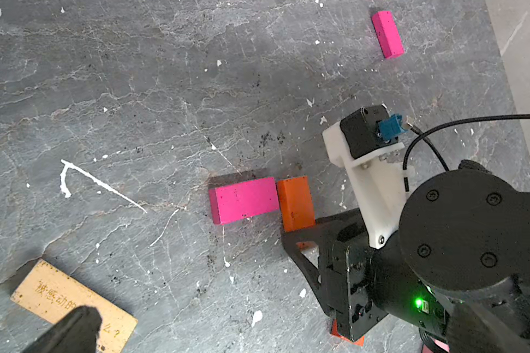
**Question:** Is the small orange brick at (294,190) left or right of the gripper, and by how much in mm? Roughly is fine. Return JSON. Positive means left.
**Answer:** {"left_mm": -18}

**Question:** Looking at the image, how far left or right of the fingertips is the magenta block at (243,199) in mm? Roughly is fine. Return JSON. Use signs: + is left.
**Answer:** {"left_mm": 28}

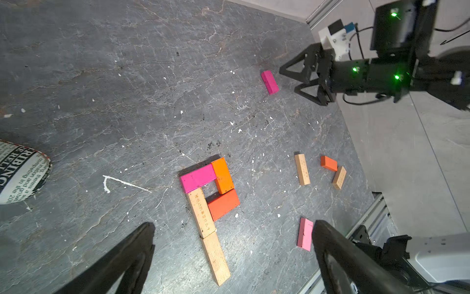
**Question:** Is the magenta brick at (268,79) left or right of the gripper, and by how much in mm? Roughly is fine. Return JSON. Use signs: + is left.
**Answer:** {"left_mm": -94}

